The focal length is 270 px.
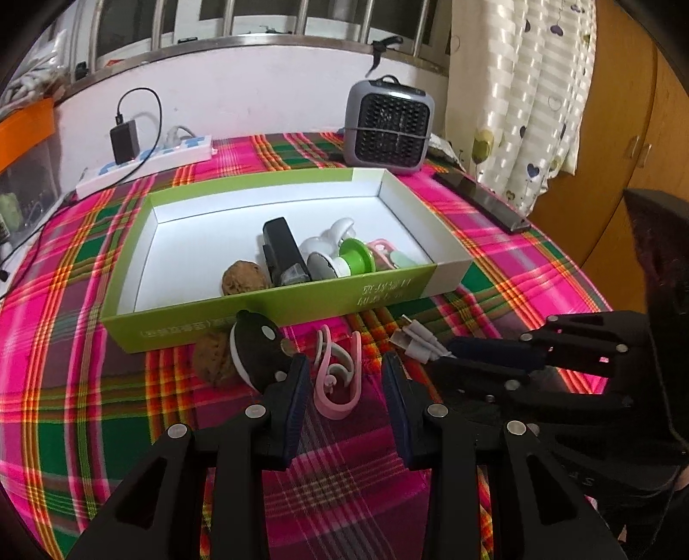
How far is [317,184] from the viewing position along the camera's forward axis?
247 mm

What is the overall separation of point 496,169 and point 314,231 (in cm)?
78.2

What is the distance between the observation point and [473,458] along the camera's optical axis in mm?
54

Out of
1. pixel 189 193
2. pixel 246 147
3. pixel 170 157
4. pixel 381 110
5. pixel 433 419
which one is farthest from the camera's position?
pixel 246 147

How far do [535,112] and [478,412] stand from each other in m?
0.903

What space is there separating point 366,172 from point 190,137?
383 mm

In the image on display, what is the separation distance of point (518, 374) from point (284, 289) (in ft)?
0.404

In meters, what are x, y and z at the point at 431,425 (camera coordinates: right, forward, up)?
(0.027, 0.072, -0.041)

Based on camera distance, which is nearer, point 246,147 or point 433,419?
point 433,419

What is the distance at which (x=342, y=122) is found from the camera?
491mm

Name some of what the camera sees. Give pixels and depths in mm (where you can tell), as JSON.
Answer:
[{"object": "green box", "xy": [301, 306], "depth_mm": 144}, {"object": "pink looped holder", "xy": [337, 375], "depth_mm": 135}, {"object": "coiled white cable", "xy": [417, 340]}, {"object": "black key fob", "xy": [254, 350], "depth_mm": 112}, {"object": "grey mini fan", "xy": [387, 125], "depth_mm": 292}, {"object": "power strip", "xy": [166, 158], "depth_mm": 297}]

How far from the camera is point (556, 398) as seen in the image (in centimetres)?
7.9

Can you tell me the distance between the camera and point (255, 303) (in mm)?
129

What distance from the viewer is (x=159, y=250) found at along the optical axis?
18.4cm

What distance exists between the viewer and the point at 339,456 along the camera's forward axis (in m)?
0.110

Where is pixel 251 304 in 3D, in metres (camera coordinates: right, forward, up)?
(-0.047, 0.129, -0.006)

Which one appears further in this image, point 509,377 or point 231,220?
point 231,220

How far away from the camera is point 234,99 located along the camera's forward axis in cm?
37.0
